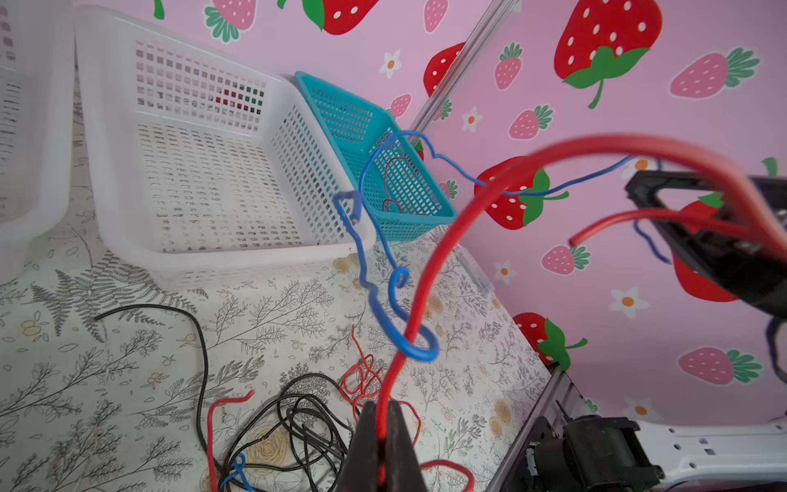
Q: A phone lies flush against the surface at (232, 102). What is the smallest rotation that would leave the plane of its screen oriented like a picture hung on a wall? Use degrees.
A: 14
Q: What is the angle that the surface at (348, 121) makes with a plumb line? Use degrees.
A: 13
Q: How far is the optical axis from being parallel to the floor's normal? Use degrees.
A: 56
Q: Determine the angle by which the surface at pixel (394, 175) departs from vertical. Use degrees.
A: 14
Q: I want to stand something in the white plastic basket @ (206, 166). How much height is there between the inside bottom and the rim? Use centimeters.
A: 10.4
